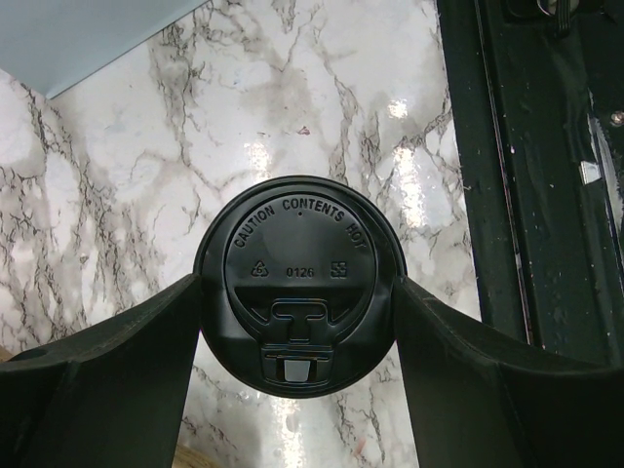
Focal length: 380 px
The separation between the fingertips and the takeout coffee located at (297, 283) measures 0.4cm.
